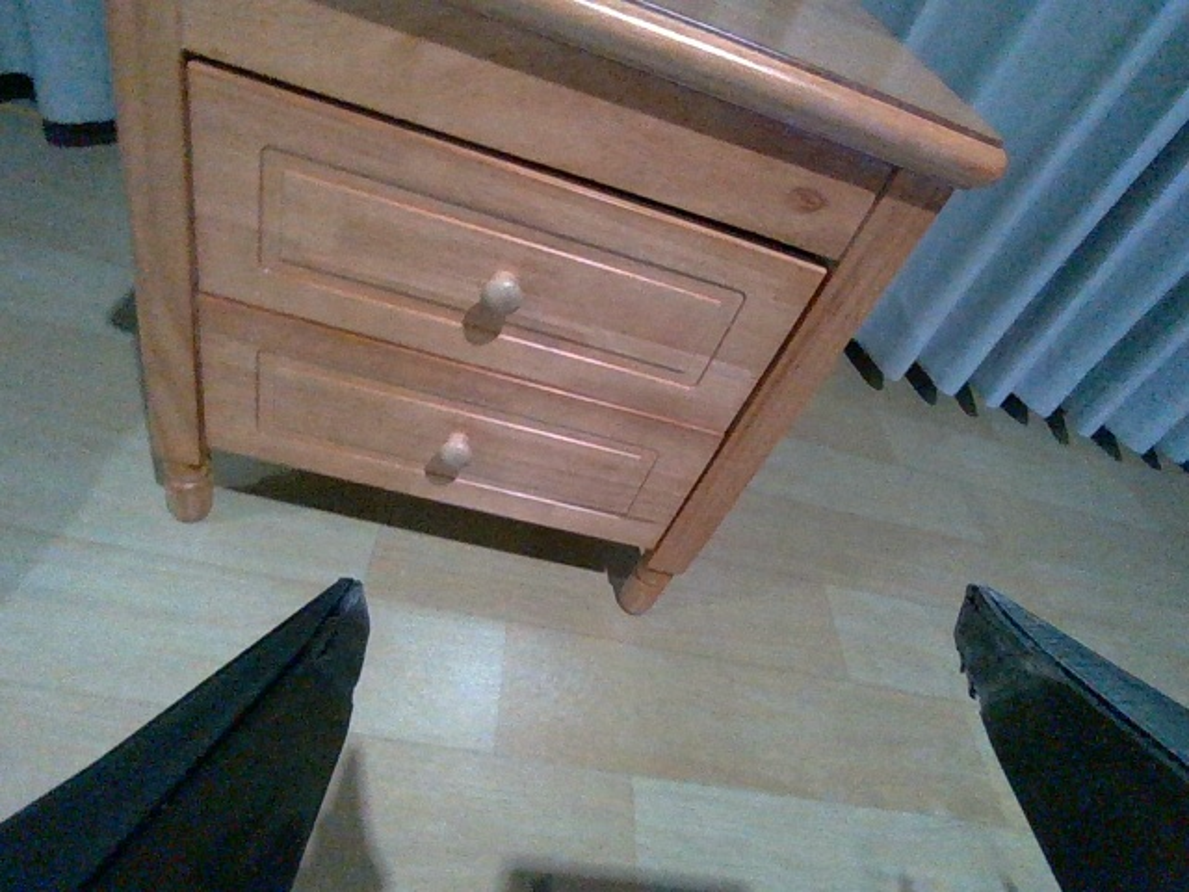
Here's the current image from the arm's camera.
Check the length of the drawer at pixel <361, 223>. Measure in cm. Just the number.

35.7

